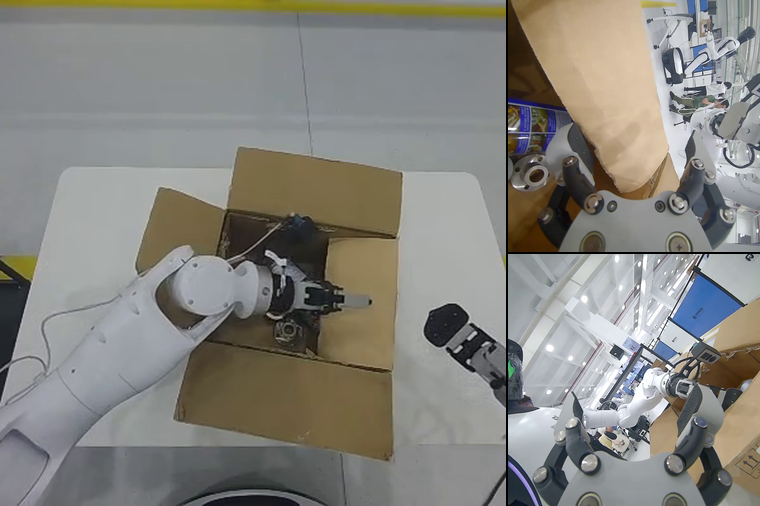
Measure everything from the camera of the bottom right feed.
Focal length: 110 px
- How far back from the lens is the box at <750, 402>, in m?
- 0.170 meters.
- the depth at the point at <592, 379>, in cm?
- 624.0 centimeters.
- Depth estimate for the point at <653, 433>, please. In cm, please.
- 38.6 centimeters.
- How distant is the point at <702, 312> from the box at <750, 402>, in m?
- 2.814 meters.
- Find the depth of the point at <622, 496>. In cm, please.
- 4.8 centimeters.
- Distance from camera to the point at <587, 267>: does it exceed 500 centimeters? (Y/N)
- N.
